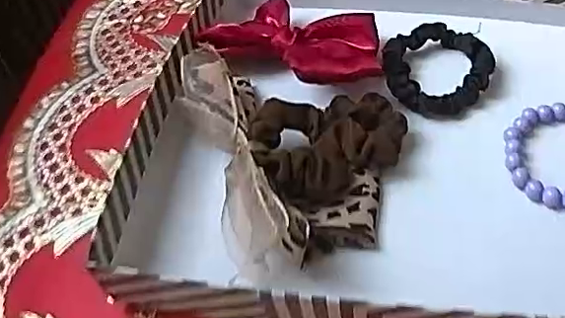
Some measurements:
<question>To place the black scrunchie near (x=393, y=53) at the horizontal centre of the image, should we move it left or right?
[1] left
[2] right</question>
<answer>1</answer>
<question>Would you say the black scrunchie near (x=393, y=53) is narrower than 12 cm?
[1] No
[2] Yes</question>
<answer>2</answer>
